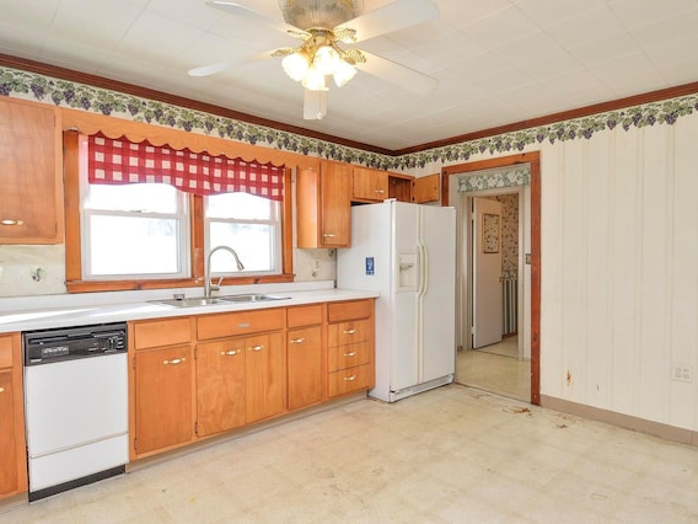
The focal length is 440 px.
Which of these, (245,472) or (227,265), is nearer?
(245,472)

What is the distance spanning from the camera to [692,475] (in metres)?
2.47

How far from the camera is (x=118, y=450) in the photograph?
8.14ft

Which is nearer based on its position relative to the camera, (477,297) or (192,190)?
(192,190)

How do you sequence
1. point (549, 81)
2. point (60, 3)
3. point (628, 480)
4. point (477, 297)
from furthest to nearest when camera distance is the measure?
point (477, 297) → point (549, 81) → point (628, 480) → point (60, 3)

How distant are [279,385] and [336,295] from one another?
0.84 m

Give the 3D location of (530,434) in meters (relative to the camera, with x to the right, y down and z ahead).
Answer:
(1.29, 1.22, 3.06)

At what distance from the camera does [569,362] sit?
11.4 ft

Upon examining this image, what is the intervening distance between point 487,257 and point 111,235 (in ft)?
14.3

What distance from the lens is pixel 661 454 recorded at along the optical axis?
2742mm

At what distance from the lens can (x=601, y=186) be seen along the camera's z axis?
129 inches

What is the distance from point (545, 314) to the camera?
11.9 ft

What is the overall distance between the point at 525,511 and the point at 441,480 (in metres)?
0.47

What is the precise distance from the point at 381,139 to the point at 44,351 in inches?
131

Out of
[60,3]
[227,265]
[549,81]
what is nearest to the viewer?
[60,3]

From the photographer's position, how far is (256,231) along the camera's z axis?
3845 mm

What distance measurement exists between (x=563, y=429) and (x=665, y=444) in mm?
627

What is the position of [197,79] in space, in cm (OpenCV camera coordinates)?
(-100, -121, 292)

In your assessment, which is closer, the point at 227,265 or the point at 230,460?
the point at 230,460

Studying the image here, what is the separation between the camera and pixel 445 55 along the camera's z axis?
99.5 inches

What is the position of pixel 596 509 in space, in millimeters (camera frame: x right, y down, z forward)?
(1239, 1238, 2147)

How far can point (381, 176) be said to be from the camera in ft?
13.9

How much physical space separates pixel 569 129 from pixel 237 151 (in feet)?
8.72
